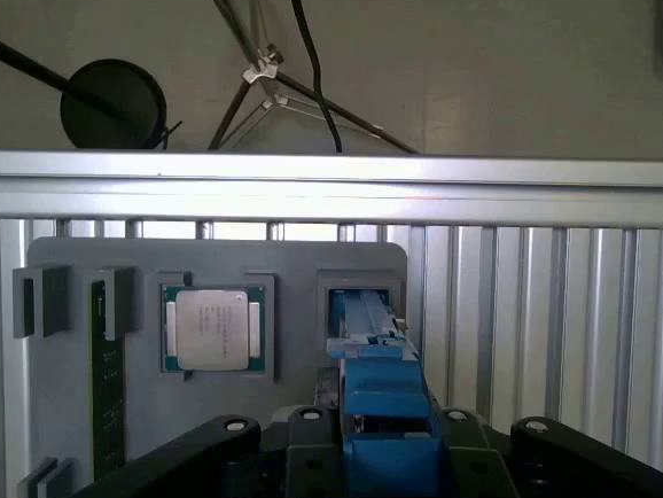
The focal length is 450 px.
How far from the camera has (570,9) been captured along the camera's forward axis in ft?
3.46

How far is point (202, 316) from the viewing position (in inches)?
9.11

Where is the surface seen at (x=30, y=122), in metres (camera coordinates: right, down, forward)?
(-0.726, -0.305, 1.071)

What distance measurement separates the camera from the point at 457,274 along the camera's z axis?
0.830ft

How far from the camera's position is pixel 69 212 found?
250 millimetres

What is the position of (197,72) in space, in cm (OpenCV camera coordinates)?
(-31.8, -41.9, 106.0)

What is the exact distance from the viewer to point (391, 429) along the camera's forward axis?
0.327ft

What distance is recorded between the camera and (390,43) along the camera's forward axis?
1.06 m

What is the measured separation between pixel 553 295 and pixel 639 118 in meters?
1.08

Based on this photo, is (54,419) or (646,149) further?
(646,149)

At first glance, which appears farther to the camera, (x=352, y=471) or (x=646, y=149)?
(x=646, y=149)

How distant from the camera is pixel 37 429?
0.826 ft

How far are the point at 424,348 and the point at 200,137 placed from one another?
3.118ft

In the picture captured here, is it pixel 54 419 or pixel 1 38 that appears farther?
pixel 1 38

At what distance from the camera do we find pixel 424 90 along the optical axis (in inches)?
41.95

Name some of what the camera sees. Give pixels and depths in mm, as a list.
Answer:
- grey holder (297, 262): 244 mm

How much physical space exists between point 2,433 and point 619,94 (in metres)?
1.29

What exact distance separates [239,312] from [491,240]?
145 millimetres
